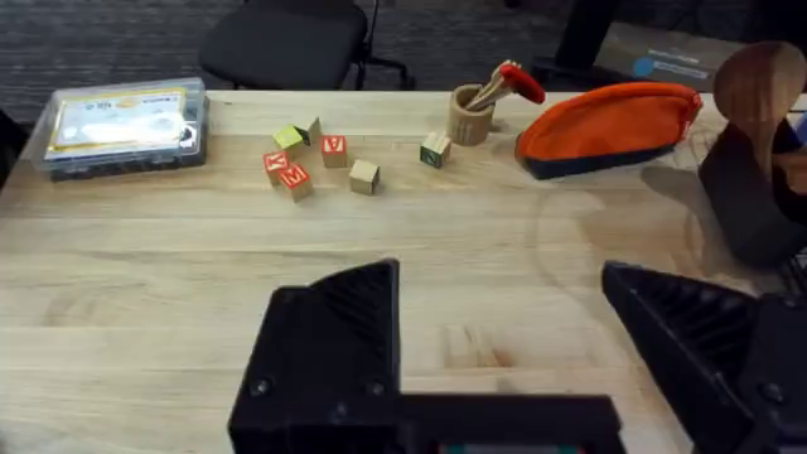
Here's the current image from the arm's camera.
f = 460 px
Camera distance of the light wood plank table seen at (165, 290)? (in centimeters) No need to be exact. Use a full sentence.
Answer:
Relative to the camera, the light wood plank table seen at (165, 290) sits at a depth of 52 cm.
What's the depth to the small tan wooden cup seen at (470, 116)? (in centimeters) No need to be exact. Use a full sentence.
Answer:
The small tan wooden cup seen at (470, 116) appears at a camera distance of 59 cm.
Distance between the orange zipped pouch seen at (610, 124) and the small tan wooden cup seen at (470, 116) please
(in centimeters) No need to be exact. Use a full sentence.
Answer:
The estimated distance from the small tan wooden cup seen at (470, 116) to the orange zipped pouch seen at (610, 124) is 17 cm.
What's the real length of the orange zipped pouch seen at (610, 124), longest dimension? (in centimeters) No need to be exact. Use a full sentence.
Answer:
The maximum extent of the orange zipped pouch seen at (610, 124) is roughly 23 cm.
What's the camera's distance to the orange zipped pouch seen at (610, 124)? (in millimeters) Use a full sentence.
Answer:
The camera is separated from the orange zipped pouch seen at (610, 124) by 574 mm.
